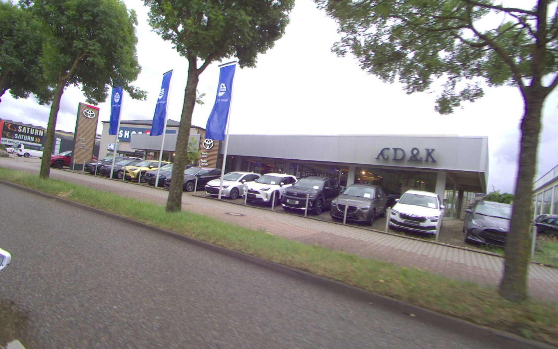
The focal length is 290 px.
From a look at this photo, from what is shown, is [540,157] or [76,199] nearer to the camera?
[540,157]

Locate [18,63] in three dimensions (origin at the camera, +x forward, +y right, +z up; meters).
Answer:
(13.83, -12.61, 5.50)

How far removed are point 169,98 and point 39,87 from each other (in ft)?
23.4

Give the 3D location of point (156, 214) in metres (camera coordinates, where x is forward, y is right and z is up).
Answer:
(7.18, -3.09, -0.78)

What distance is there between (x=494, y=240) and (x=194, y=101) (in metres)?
10.0

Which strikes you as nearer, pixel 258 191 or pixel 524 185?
pixel 524 185

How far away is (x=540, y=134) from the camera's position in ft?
12.6

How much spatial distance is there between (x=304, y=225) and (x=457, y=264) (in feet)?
15.1

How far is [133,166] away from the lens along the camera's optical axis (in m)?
20.4

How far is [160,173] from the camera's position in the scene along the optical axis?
18377 mm

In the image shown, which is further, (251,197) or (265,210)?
(251,197)

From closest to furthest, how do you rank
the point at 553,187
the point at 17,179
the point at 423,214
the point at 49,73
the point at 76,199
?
1. the point at 76,199
2. the point at 423,214
3. the point at 17,179
4. the point at 49,73
5. the point at 553,187

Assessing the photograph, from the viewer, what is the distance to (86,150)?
2494 centimetres

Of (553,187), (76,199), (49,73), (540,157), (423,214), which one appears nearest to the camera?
(540,157)

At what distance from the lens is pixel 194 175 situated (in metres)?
17.9

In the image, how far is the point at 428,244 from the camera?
30.0ft

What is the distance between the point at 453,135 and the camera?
44.0ft

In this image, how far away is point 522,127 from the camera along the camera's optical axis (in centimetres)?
396

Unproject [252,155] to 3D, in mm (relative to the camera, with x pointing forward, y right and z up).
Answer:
(20759, -2001, 1863)

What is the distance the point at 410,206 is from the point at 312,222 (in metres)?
3.80

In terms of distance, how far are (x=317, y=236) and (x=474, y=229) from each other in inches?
219

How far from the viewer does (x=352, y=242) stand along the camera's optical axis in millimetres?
8016

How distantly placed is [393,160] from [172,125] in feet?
187
